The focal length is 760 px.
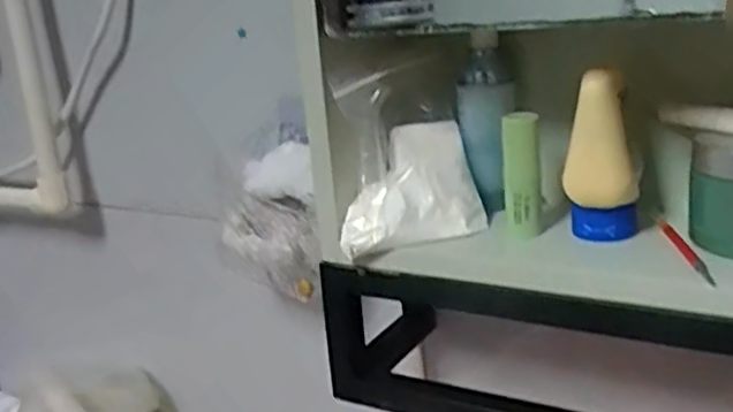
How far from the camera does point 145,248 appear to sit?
0.873 m

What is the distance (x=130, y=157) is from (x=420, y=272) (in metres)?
0.512

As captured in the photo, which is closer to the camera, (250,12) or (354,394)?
(354,394)

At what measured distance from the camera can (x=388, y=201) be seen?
1.542ft

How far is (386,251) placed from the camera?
0.463 metres

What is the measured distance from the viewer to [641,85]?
460 mm

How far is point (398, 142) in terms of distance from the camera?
1.598 feet

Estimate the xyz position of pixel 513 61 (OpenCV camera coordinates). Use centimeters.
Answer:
(9.2, -9.0, 47.6)

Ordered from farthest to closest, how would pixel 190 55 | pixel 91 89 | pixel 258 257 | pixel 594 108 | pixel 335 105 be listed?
pixel 190 55, pixel 91 89, pixel 258 257, pixel 335 105, pixel 594 108

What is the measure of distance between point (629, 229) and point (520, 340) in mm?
202

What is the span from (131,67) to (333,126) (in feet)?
1.179

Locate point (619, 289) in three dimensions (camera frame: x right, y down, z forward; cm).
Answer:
(13.1, 4.3, 39.6)

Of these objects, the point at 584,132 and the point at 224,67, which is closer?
the point at 584,132

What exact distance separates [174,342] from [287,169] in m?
0.545

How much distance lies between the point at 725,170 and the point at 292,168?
0.296 metres

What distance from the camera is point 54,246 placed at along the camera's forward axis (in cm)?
85.0

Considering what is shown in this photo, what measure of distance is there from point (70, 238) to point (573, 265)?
596 mm

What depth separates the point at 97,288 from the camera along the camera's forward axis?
0.905m

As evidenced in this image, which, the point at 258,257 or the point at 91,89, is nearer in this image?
the point at 258,257

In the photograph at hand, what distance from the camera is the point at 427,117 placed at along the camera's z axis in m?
0.489

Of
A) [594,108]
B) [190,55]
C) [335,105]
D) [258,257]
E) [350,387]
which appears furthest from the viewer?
[190,55]

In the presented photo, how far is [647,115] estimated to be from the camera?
46.2cm

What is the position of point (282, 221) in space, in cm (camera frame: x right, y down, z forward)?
(-6.1, 1.1, 56.1)
